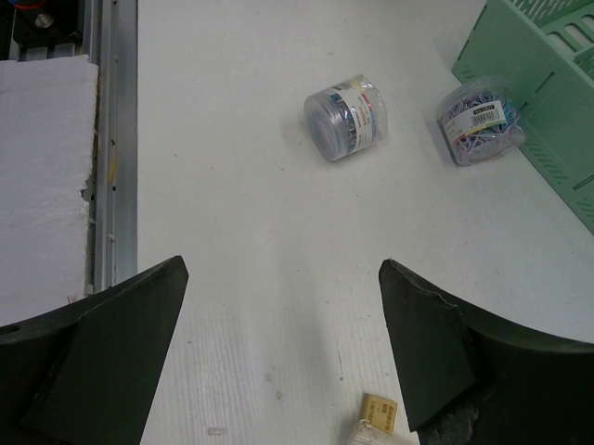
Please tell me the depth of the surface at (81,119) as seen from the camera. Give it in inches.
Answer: 14.0 inches.
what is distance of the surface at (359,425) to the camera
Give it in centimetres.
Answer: 24.7 centimetres.
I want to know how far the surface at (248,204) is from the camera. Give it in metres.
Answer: 0.324 metres.
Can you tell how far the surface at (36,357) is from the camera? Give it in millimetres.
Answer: 66 millimetres.
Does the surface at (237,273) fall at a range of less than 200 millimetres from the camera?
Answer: No.
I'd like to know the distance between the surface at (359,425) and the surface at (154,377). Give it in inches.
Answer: 7.0 inches.
